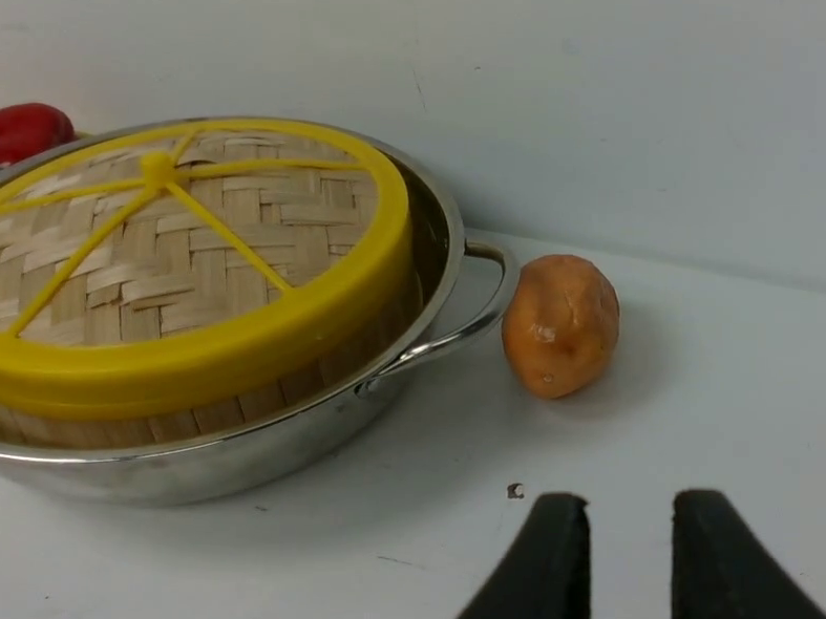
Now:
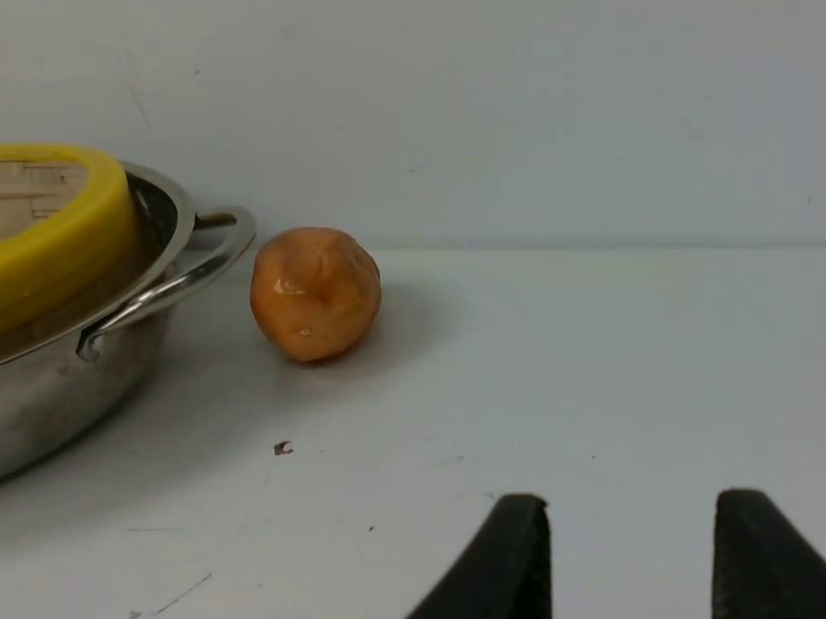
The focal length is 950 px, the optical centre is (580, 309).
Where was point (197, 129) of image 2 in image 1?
[468, 110]
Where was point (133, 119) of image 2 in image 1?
[411, 91]
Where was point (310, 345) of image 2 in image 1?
[549, 390]
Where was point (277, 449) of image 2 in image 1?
[510, 491]
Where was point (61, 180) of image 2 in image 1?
[352, 202]
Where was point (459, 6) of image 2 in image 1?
[745, 38]
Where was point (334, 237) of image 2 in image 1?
[586, 283]
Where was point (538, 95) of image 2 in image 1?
[808, 137]
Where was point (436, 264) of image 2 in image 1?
[669, 281]
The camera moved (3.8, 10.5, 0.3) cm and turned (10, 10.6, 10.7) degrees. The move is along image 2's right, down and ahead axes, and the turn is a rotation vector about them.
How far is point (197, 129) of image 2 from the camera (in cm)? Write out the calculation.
In image 1: (468, 110)
Lens distortion: small
Corrected for the turn = (468, 110) rotated by (-10, -10.6, -10.7) degrees = (267, 315)
Shift in y = 315 - 129 = 186 px
Pixels from centre = 315 - 309 = 6 px
Depth = (focal length * move down - pixels from centre * move ahead) / shift = (950 * 10.5 - 6 * 0.3) / 186 = (9975 - 1.8) / 186 = 9973.2 / 186 = 53.6 cm
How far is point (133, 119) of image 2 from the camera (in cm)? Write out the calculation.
In image 1: (411, 91)
Lens distortion: small
Corrected for the turn = (411, 91) rotated by (-10, -10.6, -10.7) degrees = (204, 306)
Shift in y = 306 - 119 = 187 px
Pixels from centre = 306 - 309 = -3 px
Depth = (focal length * move down - pixels from centre * move ahead) / shift = (950 * 10.5 - (-3) * 0.3) / 187 = (9975 - (-0.9)) / 187 = 9975.9 / 187 = 53.3 cm
